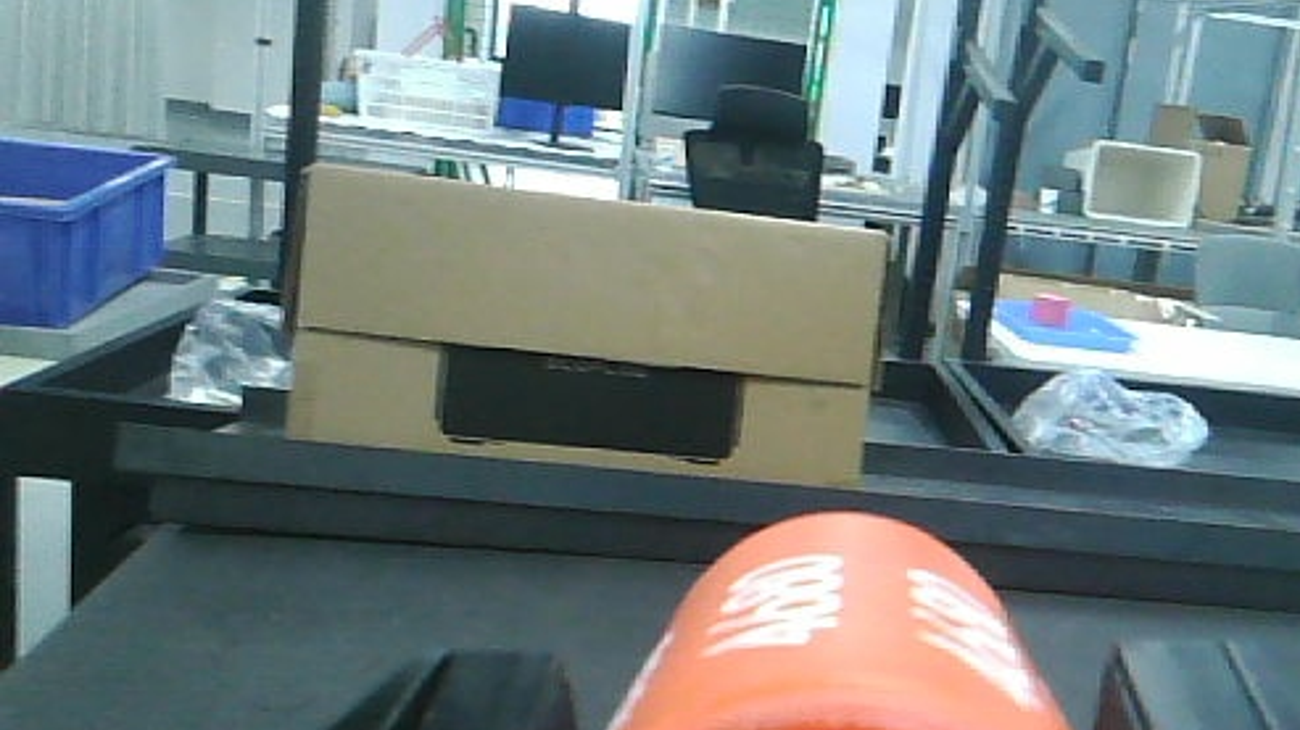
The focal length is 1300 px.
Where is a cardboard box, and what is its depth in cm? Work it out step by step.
Position in the image: (489, 322)
Endpoints: (300, 300), (872, 364)
Size in pixels = sqrt((872 - 300)^2 + (364 - 300)^2) = 576 px
Real size ≈ 43.0 cm
Distance from the camera = focal length * real size / size in pixels = 1300 * 43.0 / 576 = 97.0 cm
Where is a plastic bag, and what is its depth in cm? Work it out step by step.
Position in the image: (1082, 415)
Endpoints: (1020, 404), (1208, 430)
Size in pixels = sqrt((1208 - 1020)^2 + (430 - 404)^2) = 190 px
Real size ≈ 24.3 cm
Distance from the camera = focal length * real size / size in pixels = 1300 * 24.3 / 190 = 166.3 cm
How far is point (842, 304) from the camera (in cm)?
102.1
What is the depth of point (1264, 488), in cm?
130.5
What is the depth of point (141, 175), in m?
1.55
